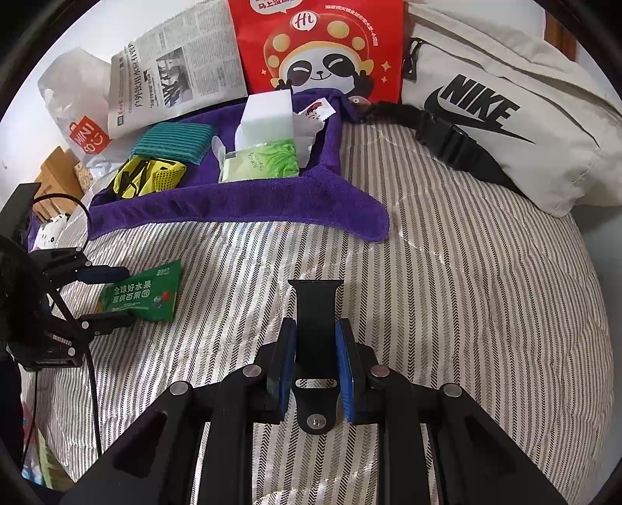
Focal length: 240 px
Would you say the black strap @ x=316, y=311 is behind the white NIKE bag @ x=486, y=109, depth-wise, from the camera's view?
A: Yes
B: No
Answer: B: No
Range to the purple towel @ x=241, y=202?
A: 4 in
B: 7 in
C: 2 in
D: 14 in
Answer: B: 7 in
What's the distance from my viewpoint to the spot at pixel x=481, y=225?
A: 7 in
B: 13 in
Answer: A: 7 in
At what distance from the camera does the spot at pixel x=452, y=326 appear?
A: 12 in
B: 2 in
C: 5 in
D: 26 in
Answer: C: 5 in
